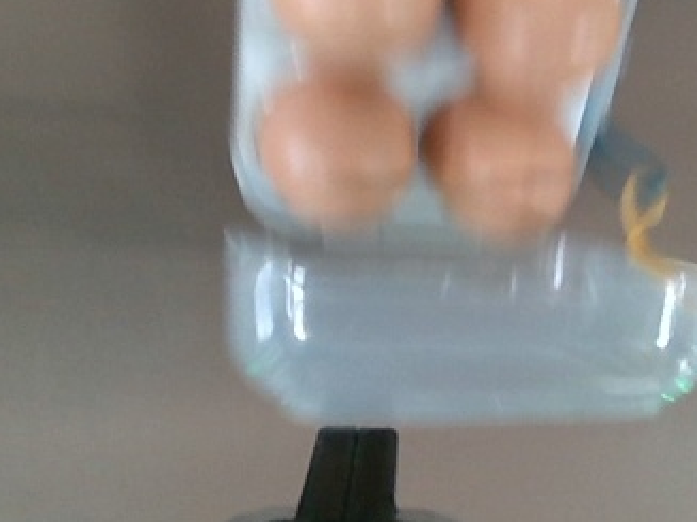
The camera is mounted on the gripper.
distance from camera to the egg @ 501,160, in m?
Looks like 0.234 metres.
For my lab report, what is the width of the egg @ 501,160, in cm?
Somewhere near 3.8 centimetres.
